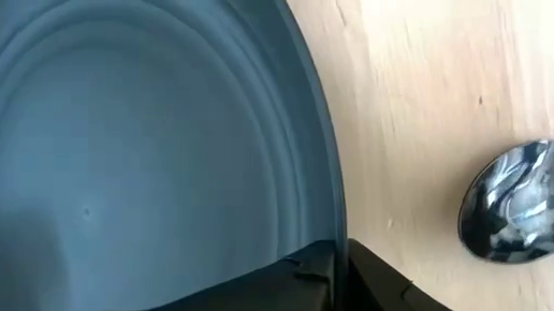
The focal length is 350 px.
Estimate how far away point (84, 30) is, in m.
0.152
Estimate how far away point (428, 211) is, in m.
0.137
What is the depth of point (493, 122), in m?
0.128
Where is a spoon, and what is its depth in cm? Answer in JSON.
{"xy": [534, 194], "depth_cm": 11.4}
